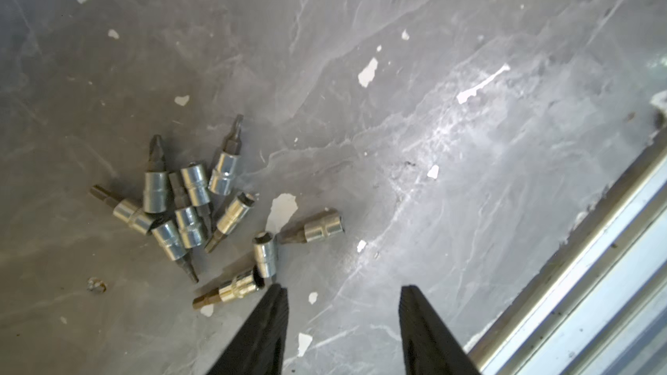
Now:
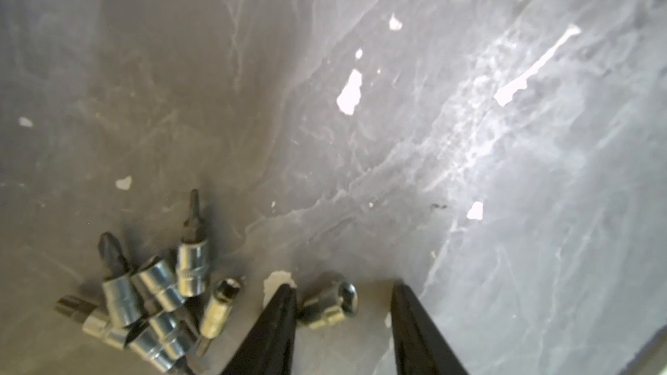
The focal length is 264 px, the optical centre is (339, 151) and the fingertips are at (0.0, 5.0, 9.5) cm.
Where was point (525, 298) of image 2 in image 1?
[455, 242]
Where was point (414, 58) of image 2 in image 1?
[412, 60]
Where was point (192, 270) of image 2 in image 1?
[225, 174]
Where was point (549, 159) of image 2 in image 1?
[483, 145]
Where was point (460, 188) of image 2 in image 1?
[426, 153]
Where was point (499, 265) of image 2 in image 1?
[442, 214]
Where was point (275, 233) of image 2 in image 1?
[292, 163]
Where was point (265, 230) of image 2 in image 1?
[284, 159]
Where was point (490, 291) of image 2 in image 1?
[433, 233]
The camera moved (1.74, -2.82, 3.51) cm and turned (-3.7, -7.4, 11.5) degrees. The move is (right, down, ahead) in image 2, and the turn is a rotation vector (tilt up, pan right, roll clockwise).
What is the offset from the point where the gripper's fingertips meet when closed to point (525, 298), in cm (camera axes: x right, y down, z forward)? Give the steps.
Same point in image 1: (455, 242)
Lens distortion: small
Corrected for the turn = (455, 242) rotated by (3.7, 7.4, -11.5) degrees = (511, 200)
Shift in y = 200 - 298 = -98 px
Pixels from centre = 200 - 151 = 49 px
Depth = (focal length · move down - pixels from centre · move ahead) / shift = (264 · (-2.82) - 49 · 3.51) / (-98) = (-744.48 - 171.99) / (-98) = -916.47 / (-98) = 9.4 cm
Right of the camera ≈ 6.6 cm
Down from the camera ≈ 4.9 cm
Offset = (right, down, depth) - fingertips = (6.6, 4.9, 9.4) - (0.0, 5.0, 9.5) = (6.6, -0.1, -0.1) cm
Between the fingers? no
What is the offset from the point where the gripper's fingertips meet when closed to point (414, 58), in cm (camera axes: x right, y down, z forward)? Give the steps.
Same point in image 1: (412, 60)
Lens distortion: small
Corrected for the turn = (412, 60) rotated by (3.7, 7.4, -11.5) degrees = (429, 19)
Shift in y = 19 - 58 = -39 px
Pixels from centre = 19 - 151 = -132 px
Depth = (focal length · move down - pixels from centre · move ahead) / shift = (264 · (-2.82) - (-132) · 3.51) / (-39) = (-744.48 - (-463.32)) / (-39) = -281.16 / (-39) = 7.2 cm
Right of the camera = (x - centre x) · depth / focal length = (414 - 339) · 7.2 / 264 = 2.0 cm
Down from the camera = (y - centre y) · depth / focal length = (58 - 151) · 7.2 / 264 = -2.5 cm
Offset = (right, down, depth) - fingertips = (2.0, -2.5, 7.2) - (0.0, 5.0, 9.5) = (2.0, -7.5, -2.3) cm
Between the fingers? no
